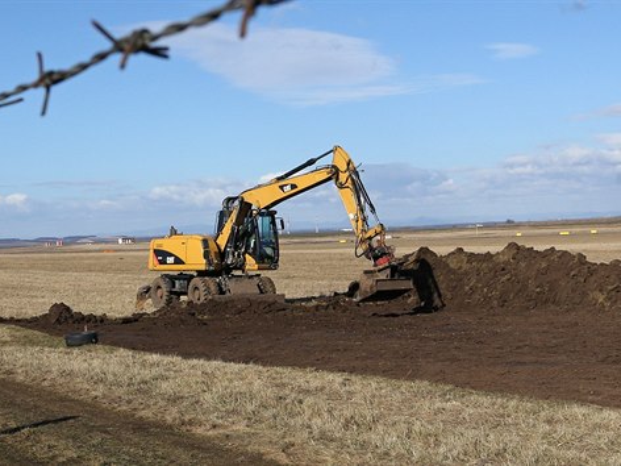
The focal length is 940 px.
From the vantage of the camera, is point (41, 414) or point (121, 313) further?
point (121, 313)

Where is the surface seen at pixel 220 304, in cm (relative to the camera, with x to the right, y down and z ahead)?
(-259, 206, 2692)

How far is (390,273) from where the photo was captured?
25730 millimetres

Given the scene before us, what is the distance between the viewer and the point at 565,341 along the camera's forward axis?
19059mm

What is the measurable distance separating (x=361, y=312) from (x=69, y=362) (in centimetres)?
1144

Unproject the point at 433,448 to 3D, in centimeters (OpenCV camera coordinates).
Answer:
(127, 222, 966)

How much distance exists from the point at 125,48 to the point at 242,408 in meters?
8.31

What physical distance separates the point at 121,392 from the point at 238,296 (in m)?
13.8

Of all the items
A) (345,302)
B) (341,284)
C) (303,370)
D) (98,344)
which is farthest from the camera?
(341,284)

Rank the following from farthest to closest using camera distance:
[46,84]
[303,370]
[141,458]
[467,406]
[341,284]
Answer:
[341,284] → [303,370] → [467,406] → [141,458] → [46,84]

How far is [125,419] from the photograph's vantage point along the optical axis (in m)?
11.8

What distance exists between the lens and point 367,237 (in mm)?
25439

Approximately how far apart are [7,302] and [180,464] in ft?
94.3

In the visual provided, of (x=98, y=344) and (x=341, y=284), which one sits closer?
(x=98, y=344)

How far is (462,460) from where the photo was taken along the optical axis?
9.25 meters

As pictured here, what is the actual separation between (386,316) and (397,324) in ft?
7.29

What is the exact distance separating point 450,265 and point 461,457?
2035 cm

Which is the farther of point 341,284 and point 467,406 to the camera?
point 341,284

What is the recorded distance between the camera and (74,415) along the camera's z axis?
12.0 metres

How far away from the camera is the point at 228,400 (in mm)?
12519

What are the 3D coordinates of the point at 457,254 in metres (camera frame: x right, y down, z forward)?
(4.70, 0.70, 29.89)

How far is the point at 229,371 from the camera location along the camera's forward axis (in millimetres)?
15295

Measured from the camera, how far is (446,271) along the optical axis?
2923 cm
